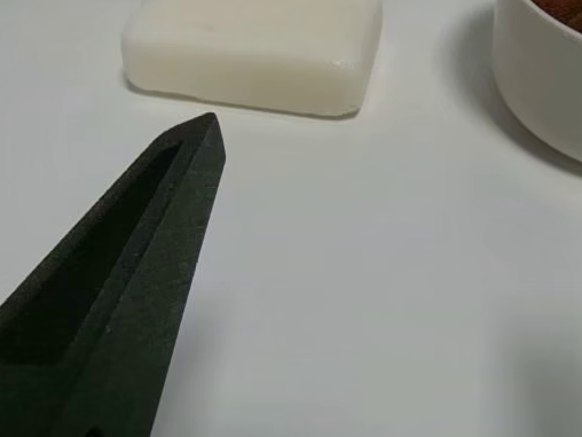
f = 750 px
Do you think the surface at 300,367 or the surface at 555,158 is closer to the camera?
surface at 300,367
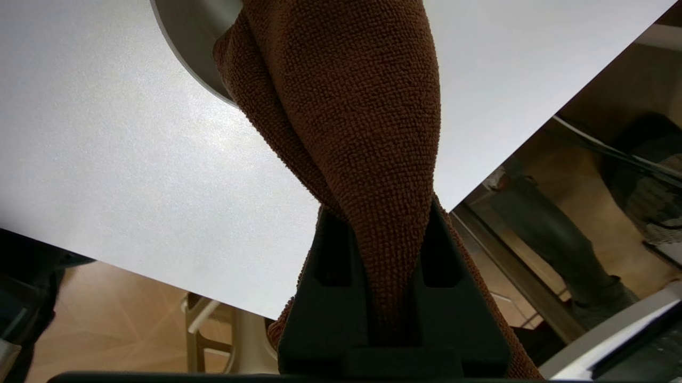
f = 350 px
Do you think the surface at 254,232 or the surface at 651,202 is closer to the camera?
surface at 254,232
